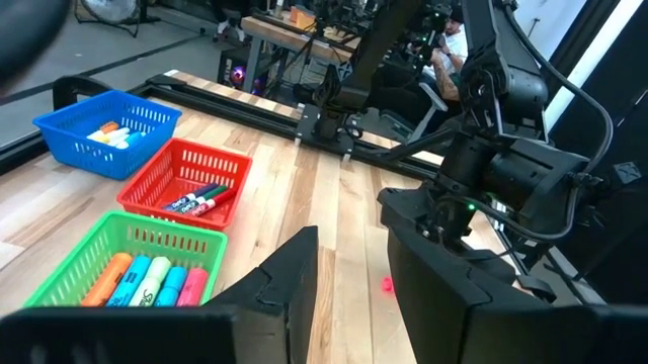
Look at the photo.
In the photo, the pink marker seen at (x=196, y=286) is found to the left of the gripper.
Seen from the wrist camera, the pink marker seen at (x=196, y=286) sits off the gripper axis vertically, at 0.142 metres down.
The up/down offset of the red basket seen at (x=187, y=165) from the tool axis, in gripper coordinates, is 0.074 metres down.
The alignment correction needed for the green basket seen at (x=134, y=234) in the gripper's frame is 0.195 metres left and 0.095 metres down.
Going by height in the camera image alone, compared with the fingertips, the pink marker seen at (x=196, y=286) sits lower.
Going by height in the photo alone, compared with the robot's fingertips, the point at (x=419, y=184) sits higher.
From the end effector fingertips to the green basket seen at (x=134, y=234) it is 0.282 metres.
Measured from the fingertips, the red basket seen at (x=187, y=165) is 0.405 metres away.
